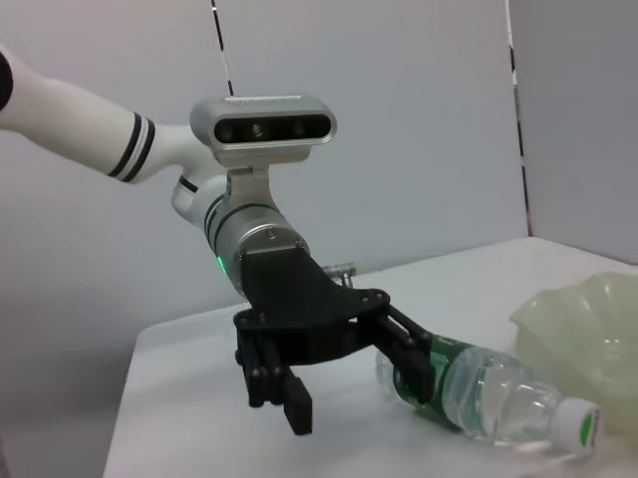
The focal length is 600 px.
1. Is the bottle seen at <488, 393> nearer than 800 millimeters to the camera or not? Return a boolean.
True
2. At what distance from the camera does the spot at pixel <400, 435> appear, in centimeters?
The depth is 45.8 centimeters.
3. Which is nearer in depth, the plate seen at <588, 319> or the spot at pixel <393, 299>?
Should be the plate seen at <588, 319>.
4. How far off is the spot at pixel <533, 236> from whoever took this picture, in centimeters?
The depth is 93.9 centimeters.
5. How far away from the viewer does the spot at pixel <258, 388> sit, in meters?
It's roughly 0.313 meters from the lens.
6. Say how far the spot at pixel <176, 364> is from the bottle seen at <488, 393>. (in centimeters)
Estimated: 38.2 centimeters.
